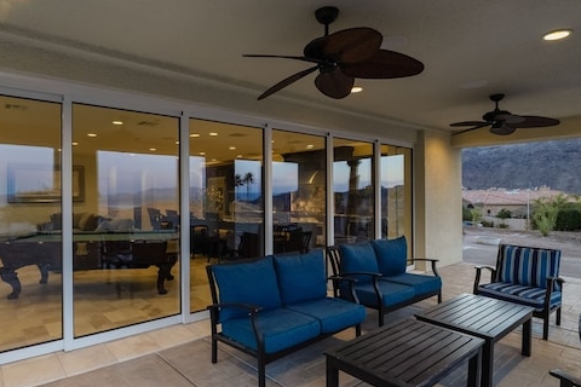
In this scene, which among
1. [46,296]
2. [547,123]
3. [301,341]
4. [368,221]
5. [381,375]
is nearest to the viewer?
[381,375]

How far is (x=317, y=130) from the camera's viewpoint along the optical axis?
5558mm

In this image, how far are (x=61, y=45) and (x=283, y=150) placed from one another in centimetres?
324

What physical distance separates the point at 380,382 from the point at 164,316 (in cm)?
275

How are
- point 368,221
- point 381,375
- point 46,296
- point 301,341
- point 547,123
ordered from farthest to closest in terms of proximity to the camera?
1. point 368,221
2. point 547,123
3. point 46,296
4. point 301,341
5. point 381,375

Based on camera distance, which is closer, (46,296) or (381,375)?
(381,375)

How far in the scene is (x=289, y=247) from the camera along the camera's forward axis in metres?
5.59

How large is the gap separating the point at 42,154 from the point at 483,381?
472cm

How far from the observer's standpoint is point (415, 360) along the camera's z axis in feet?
7.82

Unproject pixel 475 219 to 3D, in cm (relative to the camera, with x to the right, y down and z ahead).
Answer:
(762, 108, 1497)

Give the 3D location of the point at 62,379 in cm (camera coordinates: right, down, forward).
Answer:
(-193, 156, 267)

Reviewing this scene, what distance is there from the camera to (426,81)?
4.41 m

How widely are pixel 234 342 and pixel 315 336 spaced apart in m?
0.71

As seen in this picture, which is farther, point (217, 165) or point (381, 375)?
point (217, 165)

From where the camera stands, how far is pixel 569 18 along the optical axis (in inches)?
115

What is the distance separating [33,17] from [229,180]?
3418 millimetres

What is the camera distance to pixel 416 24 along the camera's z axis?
114 inches

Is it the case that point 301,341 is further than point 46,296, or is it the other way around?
point 46,296

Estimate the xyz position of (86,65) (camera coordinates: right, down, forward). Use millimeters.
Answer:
(-2001, -1251, 3111)

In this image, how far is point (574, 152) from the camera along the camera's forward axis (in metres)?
22.1

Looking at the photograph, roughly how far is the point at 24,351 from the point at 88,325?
638 millimetres

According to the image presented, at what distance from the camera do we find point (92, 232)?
4.05 m

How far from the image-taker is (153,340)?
3484 millimetres
